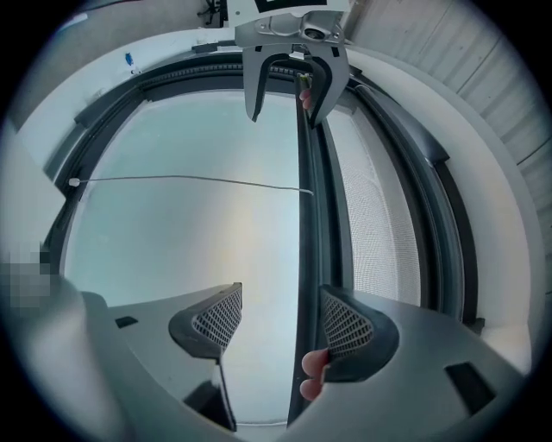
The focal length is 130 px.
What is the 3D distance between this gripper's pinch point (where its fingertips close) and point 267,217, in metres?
0.10

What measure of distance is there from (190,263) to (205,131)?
25.8cm

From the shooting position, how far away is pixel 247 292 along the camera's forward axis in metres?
0.15

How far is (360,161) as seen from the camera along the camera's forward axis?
272 millimetres

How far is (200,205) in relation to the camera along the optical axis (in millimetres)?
175

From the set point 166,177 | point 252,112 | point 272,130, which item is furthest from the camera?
point 272,130

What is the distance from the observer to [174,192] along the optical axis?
6.80 inches

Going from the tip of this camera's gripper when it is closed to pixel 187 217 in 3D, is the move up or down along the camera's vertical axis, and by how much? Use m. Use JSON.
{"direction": "up", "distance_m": 0.058}

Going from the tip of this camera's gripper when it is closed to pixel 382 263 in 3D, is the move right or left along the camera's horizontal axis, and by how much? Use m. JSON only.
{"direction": "right", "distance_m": 0.200}

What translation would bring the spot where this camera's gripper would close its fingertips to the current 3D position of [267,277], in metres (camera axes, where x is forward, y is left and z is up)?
(0.056, 0.007, -0.022)

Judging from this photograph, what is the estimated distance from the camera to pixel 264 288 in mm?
157

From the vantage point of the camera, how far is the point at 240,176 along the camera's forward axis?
201mm

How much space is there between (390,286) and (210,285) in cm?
30.7

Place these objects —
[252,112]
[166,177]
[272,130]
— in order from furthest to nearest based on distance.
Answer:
[272,130] > [166,177] > [252,112]

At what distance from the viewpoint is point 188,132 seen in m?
0.21

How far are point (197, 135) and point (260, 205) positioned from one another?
0.682ft

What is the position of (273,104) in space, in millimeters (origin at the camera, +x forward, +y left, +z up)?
(292, 13, 323)

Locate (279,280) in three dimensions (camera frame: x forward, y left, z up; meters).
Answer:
(0.163, -0.002, -0.080)

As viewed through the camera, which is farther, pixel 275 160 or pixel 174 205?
pixel 275 160

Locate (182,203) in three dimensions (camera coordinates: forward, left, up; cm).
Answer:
(17.0, 14.5, 2.6)

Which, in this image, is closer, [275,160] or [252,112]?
[252,112]

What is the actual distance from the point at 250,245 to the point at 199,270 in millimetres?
76

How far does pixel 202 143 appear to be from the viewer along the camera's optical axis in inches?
8.30

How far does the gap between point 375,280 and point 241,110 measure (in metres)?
0.47

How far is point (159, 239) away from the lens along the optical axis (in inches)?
5.82

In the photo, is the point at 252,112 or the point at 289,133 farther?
the point at 289,133

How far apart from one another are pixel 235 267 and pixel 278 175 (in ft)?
0.52
